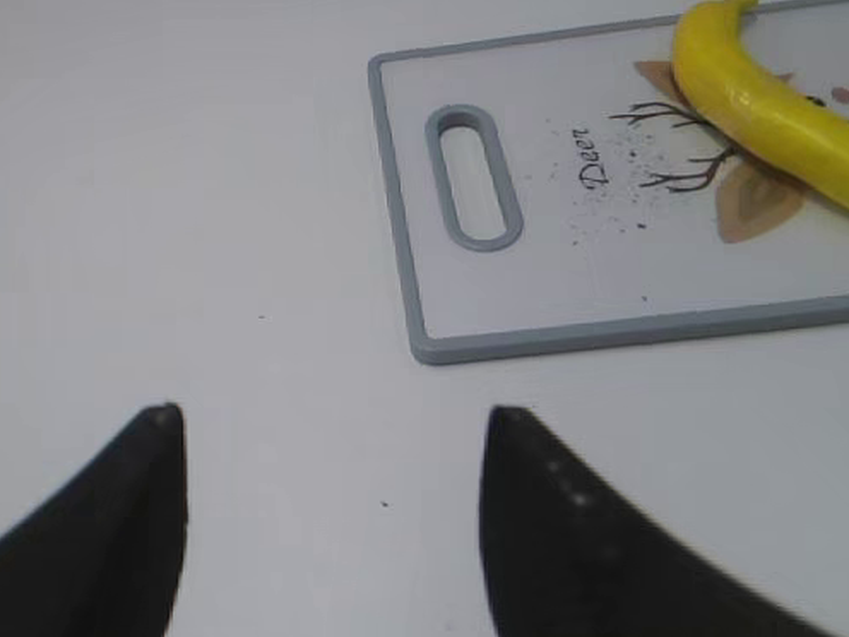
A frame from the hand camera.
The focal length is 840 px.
Operator: Determine how far the end effector tips are from the banana at 801,137. [cm] Digits only.
Robot: 38
